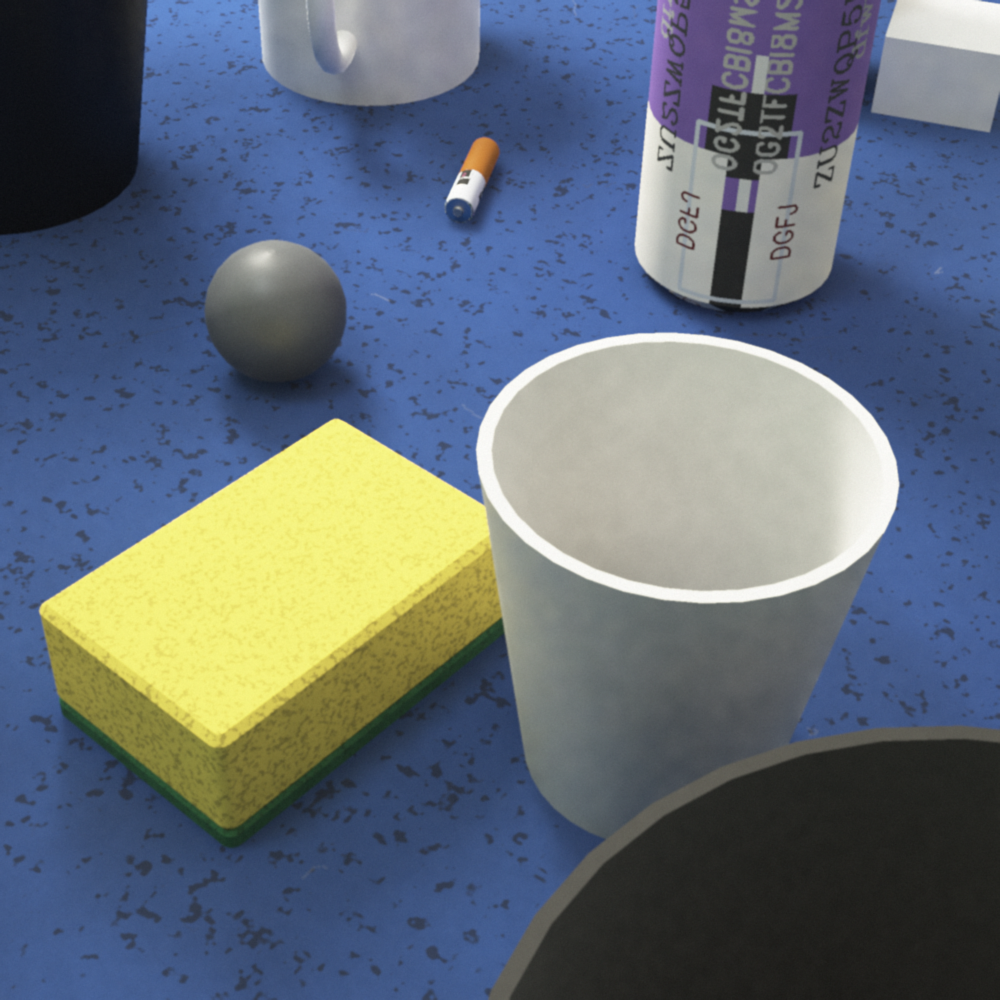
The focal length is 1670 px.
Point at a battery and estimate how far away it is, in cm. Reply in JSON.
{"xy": [472, 180], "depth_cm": 59.1}
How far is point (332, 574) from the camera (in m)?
0.397
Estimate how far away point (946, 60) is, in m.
0.636
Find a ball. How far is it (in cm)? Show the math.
Position in the image: (275, 311)
Edges: (225, 261), (326, 361)
Size in the image = √((326 - 225)² + (361 - 261)²) = 142 px
True size ≈ 4.2 cm
Distance from the camera = focal length × true size / size in the image = 1670 × 4.2 / 142 = 49.4 cm
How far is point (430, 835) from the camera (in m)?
0.387
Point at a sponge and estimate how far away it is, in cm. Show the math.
Position in the image: (276, 627)
Edges: (108, 751), (443, 482)
Size in the image = √((443 - 108)² + (751 - 482)²) = 430 px
True size ≈ 10.5 cm
Distance from the camera = focal length × true size / size in the image = 1670 × 10.5 / 430 = 40.8 cm
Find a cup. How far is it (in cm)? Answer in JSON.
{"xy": [679, 512], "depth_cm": 40.3}
